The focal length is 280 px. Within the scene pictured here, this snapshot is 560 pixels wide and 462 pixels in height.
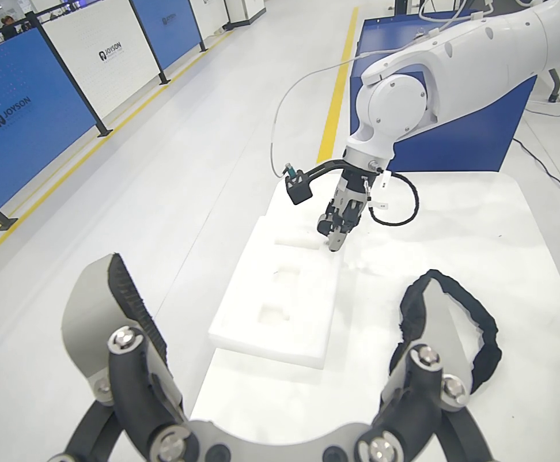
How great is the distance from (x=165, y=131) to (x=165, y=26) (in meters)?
2.309

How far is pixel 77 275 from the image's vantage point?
1594mm

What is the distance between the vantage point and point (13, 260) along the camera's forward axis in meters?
1.829

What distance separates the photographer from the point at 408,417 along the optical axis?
6.4 centimetres

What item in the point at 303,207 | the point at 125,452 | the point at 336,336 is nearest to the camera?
the point at 336,336

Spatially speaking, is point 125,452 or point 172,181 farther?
point 172,181

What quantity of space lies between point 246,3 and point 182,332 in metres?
6.045

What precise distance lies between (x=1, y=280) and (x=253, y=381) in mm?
2244

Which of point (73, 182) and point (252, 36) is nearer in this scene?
point (73, 182)

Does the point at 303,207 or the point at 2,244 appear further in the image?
the point at 2,244

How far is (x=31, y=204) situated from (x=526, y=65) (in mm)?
3143

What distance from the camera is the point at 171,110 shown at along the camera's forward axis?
10.491 ft

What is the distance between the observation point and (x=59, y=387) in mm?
1105

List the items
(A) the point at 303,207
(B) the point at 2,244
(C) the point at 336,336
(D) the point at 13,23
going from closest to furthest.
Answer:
(C) the point at 336,336 → (A) the point at 303,207 → (B) the point at 2,244 → (D) the point at 13,23

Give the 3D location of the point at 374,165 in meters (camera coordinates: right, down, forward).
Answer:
(0.144, -0.099, 0.435)

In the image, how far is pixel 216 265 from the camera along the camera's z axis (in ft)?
4.723

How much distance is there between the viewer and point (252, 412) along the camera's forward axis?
389mm

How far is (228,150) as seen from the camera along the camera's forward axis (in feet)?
7.537

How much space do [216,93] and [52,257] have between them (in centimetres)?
241.9

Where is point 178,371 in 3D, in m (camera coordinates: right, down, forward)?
(-0.420, 0.580, 1.070)

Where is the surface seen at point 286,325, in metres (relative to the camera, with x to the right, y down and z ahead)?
(0.011, 0.161, 0.460)

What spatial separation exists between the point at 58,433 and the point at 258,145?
82.75 inches

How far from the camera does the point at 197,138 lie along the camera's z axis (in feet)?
8.362
